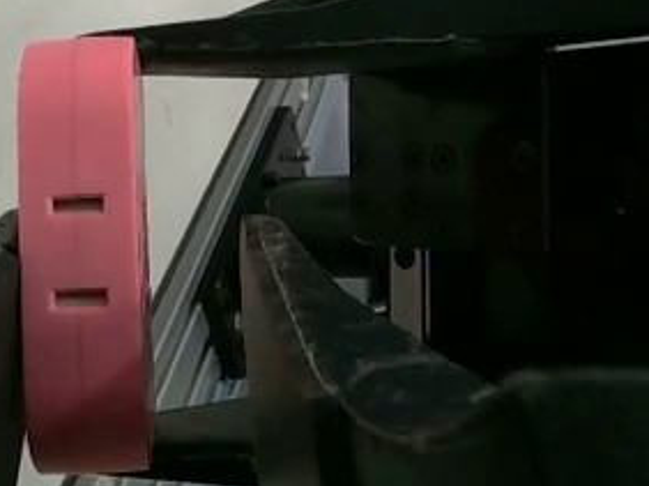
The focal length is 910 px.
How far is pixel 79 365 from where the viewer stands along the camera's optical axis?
12.4 cm

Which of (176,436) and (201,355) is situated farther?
(201,355)

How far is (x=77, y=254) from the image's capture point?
12.3cm

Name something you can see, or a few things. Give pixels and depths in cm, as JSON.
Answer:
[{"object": "plug", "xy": [84, 249], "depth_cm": 12.3}]

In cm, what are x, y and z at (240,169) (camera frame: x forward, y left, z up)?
(53.2, 5.0, 4.3)

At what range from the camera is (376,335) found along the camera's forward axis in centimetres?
9.6

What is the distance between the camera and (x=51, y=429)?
0.408ft

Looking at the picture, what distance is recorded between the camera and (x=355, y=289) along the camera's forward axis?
543 mm

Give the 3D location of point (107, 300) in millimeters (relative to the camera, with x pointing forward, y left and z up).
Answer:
(125, 30, -8)

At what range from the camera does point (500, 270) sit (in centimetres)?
21.0

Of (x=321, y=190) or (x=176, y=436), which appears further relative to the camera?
(x=321, y=190)

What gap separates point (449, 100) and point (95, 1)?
0.22 metres

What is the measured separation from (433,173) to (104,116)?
0.302 ft

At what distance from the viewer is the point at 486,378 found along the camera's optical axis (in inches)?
8.31

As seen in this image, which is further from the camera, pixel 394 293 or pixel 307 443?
pixel 394 293

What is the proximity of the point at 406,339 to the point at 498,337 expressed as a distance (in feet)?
0.39

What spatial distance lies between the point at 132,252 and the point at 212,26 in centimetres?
4.8

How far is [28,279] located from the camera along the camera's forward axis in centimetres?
12.1
